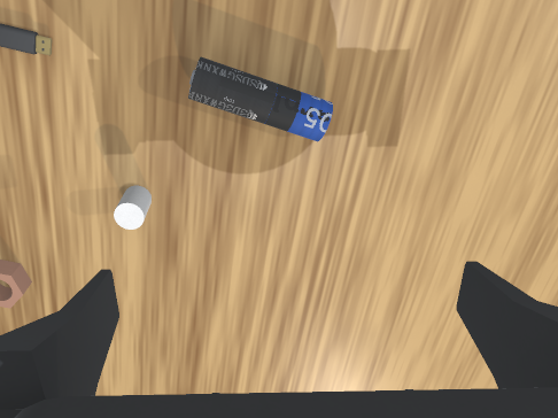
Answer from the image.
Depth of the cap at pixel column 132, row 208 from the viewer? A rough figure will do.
Estimated at 0.23 metres.
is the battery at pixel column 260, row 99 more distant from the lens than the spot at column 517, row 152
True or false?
false
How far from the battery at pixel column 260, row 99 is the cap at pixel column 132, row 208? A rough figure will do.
The distance is about 0.09 metres.
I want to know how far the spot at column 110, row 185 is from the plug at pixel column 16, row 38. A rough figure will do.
Approximately 0.09 metres.
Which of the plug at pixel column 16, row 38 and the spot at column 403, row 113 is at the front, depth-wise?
It looks like the plug at pixel column 16, row 38 is nearer.
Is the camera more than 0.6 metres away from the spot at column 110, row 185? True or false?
false
